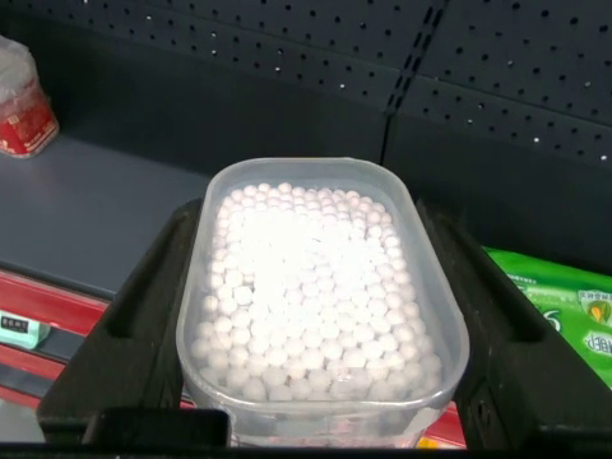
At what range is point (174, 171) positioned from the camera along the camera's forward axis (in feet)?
1.244

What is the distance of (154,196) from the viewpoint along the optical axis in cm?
36.0

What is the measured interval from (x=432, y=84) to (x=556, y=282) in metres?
0.277

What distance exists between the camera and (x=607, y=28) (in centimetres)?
39.2

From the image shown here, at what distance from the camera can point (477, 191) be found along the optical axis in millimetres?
443

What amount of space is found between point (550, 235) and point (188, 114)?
1.264 feet

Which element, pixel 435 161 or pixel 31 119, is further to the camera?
pixel 435 161

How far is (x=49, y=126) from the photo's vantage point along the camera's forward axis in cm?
36.6

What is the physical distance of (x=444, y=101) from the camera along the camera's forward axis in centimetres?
47.2

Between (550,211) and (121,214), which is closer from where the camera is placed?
(121,214)

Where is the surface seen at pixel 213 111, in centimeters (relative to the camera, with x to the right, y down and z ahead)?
(-9.8, -12.4, 43.3)

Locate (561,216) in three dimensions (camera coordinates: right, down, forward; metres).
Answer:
(0.262, -0.014, 0.446)

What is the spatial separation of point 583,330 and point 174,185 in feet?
1.043

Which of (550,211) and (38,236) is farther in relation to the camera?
(550,211)

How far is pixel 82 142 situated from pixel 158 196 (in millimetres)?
100

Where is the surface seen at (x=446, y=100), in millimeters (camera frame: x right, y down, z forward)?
(154, -143, 471)

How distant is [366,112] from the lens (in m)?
0.480

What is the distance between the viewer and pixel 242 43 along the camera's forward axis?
1.492 feet

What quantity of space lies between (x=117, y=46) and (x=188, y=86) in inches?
4.07

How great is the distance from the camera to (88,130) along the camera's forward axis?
389mm

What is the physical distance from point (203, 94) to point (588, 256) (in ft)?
1.387
